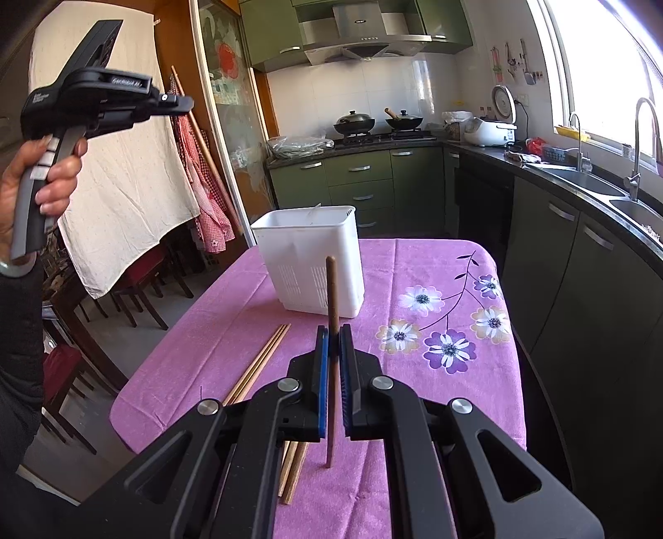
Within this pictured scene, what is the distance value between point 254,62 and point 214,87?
26.50 inches

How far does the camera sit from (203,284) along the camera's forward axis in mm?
2029

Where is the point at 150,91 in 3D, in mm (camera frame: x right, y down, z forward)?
(-159, -162, 140)

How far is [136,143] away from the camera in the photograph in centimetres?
84.0

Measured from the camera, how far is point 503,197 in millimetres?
897

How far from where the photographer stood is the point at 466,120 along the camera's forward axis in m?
1.254

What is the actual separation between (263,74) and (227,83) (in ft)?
2.522

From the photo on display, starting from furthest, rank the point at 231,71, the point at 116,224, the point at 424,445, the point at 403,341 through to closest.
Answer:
the point at 231,71
the point at 116,224
the point at 403,341
the point at 424,445

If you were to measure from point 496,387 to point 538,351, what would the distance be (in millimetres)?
841

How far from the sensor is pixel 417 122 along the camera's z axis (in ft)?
5.312

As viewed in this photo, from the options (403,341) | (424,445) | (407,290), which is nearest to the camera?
(424,445)

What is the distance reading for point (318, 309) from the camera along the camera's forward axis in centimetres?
39.7

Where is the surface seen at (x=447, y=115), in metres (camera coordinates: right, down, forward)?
(0.804, -1.080, 1.358)

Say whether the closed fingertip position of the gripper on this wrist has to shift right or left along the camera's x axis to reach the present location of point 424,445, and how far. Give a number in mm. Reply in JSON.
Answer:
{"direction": "right", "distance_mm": 24}

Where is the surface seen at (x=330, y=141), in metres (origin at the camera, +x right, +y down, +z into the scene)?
(0.008, -0.996, 1.742)

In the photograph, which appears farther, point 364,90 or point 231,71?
point 364,90

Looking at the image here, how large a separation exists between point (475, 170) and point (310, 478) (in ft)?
4.732

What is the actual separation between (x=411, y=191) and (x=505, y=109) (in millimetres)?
947

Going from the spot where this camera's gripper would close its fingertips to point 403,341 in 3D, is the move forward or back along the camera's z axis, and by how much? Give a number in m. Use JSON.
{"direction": "forward", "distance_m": 0.198}

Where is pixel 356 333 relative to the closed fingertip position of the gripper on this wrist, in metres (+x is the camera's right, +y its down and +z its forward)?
(0.038, 0.049, 0.227)

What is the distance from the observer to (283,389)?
0.261 feet

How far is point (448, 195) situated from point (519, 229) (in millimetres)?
940

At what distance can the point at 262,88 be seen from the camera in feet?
5.449

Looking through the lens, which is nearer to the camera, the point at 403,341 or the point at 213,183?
the point at 403,341

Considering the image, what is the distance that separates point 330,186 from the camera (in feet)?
5.816

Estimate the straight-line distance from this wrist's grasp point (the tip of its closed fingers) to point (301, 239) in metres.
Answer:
0.211

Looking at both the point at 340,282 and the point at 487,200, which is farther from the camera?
the point at 487,200
